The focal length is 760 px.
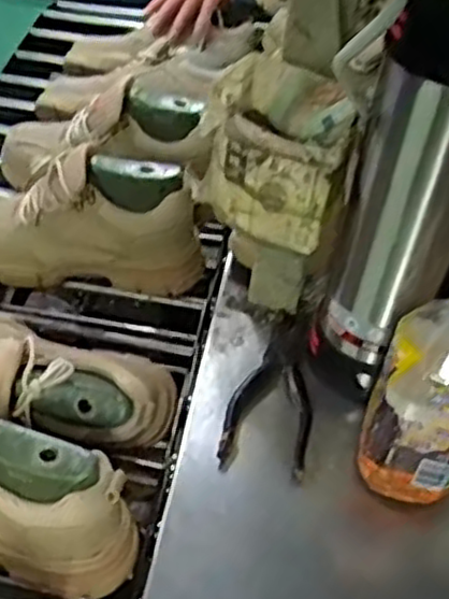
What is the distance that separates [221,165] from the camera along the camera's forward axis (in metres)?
0.647

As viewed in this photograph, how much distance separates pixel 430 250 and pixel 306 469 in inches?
7.91

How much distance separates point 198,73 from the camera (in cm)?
107.7

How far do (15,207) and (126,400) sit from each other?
0.292 meters

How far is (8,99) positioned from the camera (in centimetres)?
116.9

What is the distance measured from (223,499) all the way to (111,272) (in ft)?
1.016

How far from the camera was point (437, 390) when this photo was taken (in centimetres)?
53.7

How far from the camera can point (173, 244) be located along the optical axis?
32.49 inches

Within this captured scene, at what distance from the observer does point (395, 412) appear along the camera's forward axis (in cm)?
56.1

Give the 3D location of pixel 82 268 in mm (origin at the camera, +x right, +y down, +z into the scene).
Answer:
(-156, -32, 829)

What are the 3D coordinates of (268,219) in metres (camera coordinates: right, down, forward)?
(0.034, -0.063, 0.653)

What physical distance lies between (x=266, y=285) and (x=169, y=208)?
129 millimetres

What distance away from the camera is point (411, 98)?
1.804 ft

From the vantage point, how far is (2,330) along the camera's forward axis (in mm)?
701

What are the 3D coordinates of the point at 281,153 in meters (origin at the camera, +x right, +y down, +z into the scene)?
(0.043, -0.110, 0.622)

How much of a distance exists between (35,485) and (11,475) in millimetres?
20

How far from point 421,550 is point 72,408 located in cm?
30.9

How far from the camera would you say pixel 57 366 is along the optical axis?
0.618 meters
